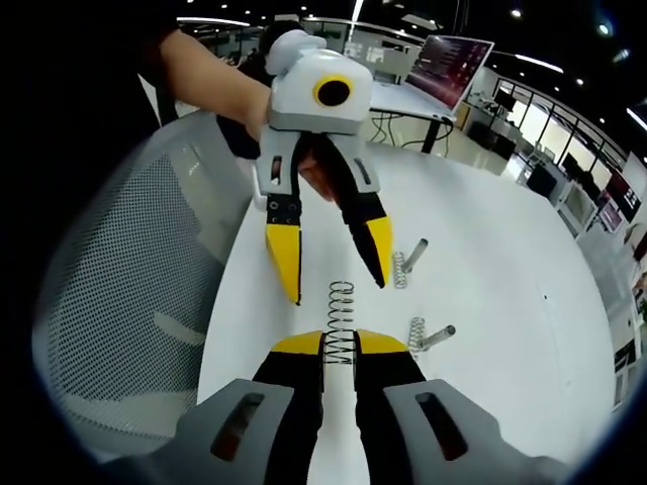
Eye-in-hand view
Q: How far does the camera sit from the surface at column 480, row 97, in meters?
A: Its depth is about 3.406 metres.
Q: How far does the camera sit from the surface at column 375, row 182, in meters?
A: Its depth is about 0.159 metres.
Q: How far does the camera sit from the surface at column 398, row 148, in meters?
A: Its depth is about 0.575 metres.
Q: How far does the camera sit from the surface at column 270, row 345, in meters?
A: Its depth is about 0.197 metres.
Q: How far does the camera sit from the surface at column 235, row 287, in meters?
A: Its depth is about 0.233 metres.
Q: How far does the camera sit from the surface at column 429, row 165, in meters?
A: Its depth is about 0.529 metres.
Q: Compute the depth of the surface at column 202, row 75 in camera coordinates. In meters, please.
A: It's roughly 0.171 metres from the lens.
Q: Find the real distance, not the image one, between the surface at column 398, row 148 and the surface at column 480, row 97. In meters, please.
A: I get 5.422 metres.
